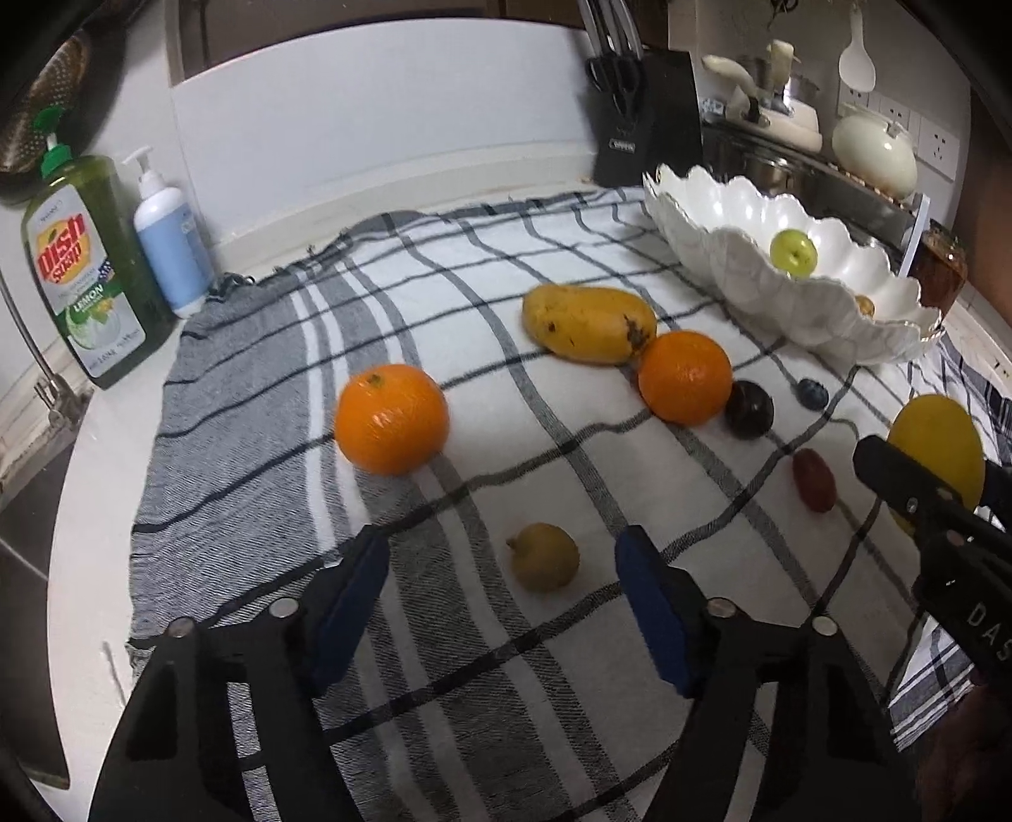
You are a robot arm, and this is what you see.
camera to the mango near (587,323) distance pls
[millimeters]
176 mm
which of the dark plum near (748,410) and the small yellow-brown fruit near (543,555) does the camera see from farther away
The dark plum
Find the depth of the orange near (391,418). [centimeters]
13.9 cm
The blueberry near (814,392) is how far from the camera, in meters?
0.168 m
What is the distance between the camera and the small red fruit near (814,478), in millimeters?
130 mm
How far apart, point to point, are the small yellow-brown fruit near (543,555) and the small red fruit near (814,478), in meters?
0.127 m
